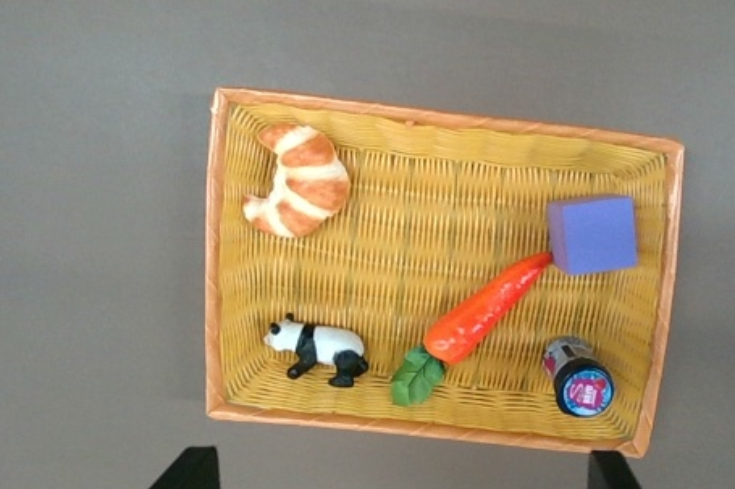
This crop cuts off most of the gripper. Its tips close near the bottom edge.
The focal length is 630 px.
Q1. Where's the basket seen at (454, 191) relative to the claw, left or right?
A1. The basket seen at (454, 191)? right.

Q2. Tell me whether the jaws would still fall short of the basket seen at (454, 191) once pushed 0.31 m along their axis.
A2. yes

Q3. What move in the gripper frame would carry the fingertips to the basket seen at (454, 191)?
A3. It's 0.020 m to the right, 0.080 m up and 0.427 m forward in the gripper's frame.

